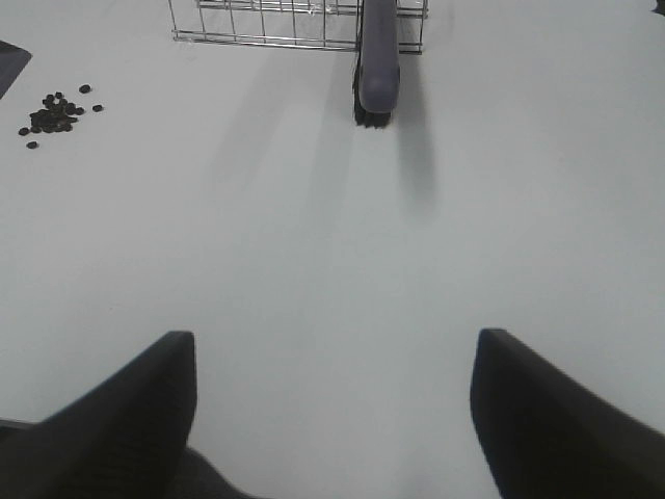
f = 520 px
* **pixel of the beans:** [55, 115]
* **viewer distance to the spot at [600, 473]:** 70 millimeters.
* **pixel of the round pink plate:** Not in view.
